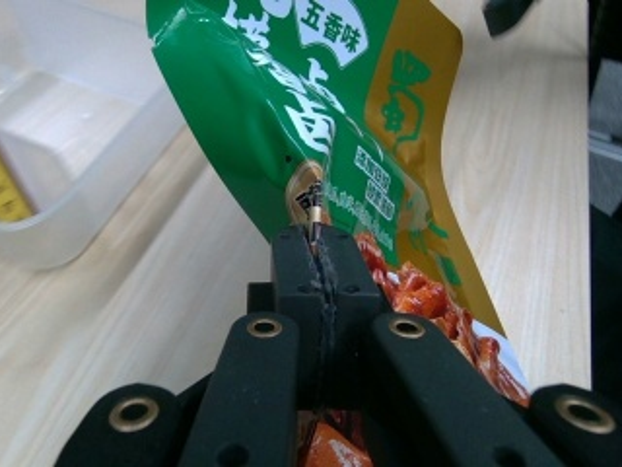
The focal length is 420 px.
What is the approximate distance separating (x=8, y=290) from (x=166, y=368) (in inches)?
3.60

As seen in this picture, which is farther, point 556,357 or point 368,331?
point 556,357

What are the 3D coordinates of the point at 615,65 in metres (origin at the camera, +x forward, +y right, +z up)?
(1.536, 1.035, 0.575)

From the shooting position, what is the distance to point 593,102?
4.588 ft

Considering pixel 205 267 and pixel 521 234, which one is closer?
pixel 205 267

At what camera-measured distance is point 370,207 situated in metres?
0.157

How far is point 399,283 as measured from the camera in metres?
0.129

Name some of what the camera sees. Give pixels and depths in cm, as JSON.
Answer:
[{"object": "bag", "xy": [317, 107], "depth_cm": 13.5}]

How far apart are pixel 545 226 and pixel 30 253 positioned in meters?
0.283

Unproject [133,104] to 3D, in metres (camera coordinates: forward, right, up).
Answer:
(0.281, -0.123, 0.090)

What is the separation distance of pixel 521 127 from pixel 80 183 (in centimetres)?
29.6

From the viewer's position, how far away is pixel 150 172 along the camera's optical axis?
0.825ft

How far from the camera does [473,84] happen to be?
0.342m

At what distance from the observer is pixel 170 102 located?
236mm

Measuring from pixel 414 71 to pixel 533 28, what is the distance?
29.1cm

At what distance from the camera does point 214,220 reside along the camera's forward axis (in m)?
0.238

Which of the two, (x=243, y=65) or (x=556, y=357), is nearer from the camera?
(x=243, y=65)

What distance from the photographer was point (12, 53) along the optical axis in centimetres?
26.9
